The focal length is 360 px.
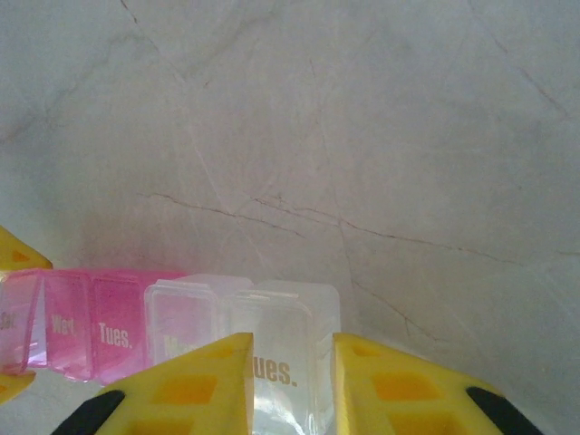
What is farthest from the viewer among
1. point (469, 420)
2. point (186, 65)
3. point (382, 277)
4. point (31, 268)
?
point (31, 268)

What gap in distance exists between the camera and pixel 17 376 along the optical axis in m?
0.13

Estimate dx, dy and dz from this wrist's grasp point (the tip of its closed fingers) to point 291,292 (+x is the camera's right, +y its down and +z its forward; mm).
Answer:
(0, -16, 2)

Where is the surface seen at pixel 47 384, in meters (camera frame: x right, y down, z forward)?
(-0.131, 0.091, 0.194)

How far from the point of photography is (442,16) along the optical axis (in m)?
0.08

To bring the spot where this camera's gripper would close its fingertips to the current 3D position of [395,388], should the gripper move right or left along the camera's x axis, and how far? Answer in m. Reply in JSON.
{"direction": "right", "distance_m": 0.020}

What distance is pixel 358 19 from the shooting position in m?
0.09

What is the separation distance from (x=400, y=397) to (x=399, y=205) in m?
0.05

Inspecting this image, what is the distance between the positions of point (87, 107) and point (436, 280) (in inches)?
5.84

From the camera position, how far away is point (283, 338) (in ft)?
0.30

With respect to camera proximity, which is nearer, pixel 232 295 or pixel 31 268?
pixel 232 295

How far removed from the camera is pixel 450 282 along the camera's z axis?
9.0 centimetres

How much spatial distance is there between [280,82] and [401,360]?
0.265ft

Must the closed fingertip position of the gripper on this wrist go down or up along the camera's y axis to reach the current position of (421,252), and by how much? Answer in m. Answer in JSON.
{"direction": "up", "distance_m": 0.026}

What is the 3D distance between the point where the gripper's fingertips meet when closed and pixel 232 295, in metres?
0.02

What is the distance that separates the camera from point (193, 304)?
0.10 meters

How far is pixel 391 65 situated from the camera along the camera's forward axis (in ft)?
0.30

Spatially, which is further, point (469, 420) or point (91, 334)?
point (91, 334)

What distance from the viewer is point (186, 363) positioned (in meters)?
0.07

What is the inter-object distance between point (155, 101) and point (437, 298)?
11.4 centimetres

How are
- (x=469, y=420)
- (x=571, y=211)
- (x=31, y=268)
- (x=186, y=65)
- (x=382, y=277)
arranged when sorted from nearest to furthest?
1. (x=469, y=420)
2. (x=571, y=211)
3. (x=382, y=277)
4. (x=186, y=65)
5. (x=31, y=268)

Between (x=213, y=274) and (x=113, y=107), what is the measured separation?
0.08m

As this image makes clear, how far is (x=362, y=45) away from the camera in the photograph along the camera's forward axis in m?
0.09

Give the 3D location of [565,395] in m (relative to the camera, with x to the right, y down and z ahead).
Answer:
(0.065, 0.041, 0.082)

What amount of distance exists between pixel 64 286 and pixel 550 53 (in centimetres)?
16.2

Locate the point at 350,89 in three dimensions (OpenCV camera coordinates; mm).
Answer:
(17, -35, 96)

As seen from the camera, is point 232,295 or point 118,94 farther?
point 118,94
